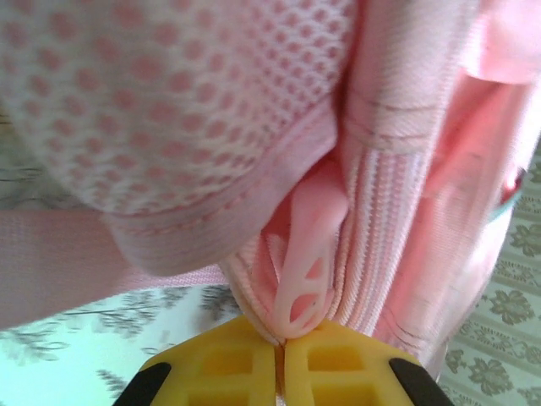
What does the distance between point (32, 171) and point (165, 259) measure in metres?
0.05

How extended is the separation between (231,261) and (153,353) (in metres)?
0.09

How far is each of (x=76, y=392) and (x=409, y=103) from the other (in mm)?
126

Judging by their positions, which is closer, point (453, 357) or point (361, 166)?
point (361, 166)

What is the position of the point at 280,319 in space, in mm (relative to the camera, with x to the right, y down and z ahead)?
(1, 24, 68)

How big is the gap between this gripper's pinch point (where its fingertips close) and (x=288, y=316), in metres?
0.03

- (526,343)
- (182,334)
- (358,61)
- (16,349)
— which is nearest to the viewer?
(358,61)

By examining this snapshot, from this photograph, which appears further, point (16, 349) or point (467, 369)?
point (467, 369)

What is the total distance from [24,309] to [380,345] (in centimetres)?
8.8

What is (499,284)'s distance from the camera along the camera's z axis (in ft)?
2.16

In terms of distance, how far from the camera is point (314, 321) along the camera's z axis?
0.07 m

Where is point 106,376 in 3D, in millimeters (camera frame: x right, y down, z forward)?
(-57, 59, 111)

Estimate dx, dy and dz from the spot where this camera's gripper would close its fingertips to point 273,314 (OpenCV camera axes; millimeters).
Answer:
(-2, -12, -26)

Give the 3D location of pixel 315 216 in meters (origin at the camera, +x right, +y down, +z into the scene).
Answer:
(0.008, 0.002, 0.065)

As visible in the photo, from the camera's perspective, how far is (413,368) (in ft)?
0.20

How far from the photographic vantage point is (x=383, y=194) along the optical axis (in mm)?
66

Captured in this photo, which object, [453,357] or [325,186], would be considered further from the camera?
[453,357]

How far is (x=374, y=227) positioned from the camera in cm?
7.0

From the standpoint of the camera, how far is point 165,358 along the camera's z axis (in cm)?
6.6

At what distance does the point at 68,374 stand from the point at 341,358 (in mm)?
85

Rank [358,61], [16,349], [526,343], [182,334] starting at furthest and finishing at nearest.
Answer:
1. [526,343]
2. [182,334]
3. [16,349]
4. [358,61]

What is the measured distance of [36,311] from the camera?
0.09 meters

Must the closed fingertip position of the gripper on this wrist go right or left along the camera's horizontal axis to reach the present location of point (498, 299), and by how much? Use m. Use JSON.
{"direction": "right", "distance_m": 0.449}

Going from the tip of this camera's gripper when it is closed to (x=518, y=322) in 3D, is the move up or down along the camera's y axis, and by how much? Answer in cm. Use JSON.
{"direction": "down", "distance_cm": 19.5}

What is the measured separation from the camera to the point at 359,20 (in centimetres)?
5.4

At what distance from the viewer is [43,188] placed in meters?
0.08

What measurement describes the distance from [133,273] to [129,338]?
0.104 feet
